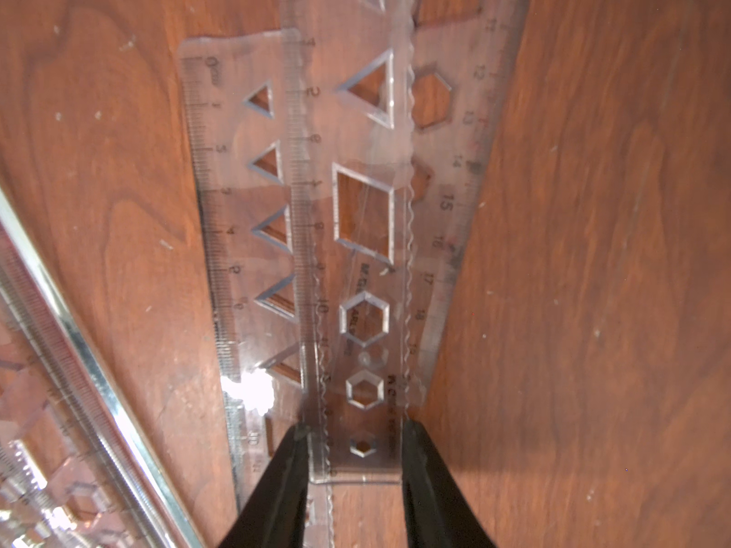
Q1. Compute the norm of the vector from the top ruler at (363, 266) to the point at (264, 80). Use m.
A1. approx 0.050 metres

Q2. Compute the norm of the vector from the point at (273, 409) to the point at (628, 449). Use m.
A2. approx 0.111 metres

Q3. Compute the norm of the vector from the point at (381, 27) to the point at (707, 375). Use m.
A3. approx 0.130 metres

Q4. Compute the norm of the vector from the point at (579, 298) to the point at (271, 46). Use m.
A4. approx 0.102 metres

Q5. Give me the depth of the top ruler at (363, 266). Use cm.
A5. Approximately 8.5 centimetres.

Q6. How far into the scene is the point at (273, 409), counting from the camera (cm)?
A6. Maybe 9.4 centimetres.

